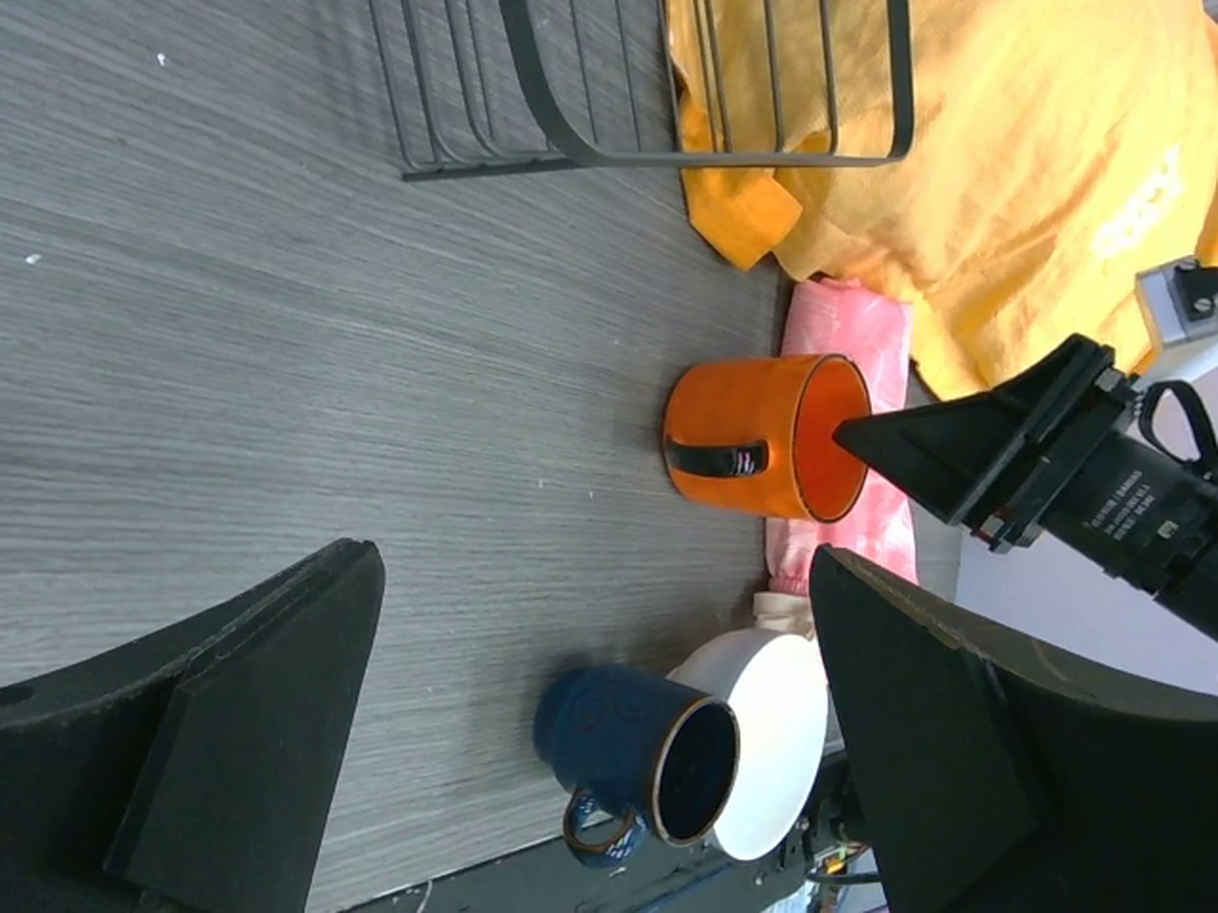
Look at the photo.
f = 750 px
The blue cup and the mug located at x=750, y=427 differ in depth, and the closer of them is the blue cup.
A grasp on the blue cup requires a jaw opening of about 84 mm.
The 3D distance between the white bowl located at x=767, y=674 and the blue cup located at x=640, y=746 comes to 110 mm.
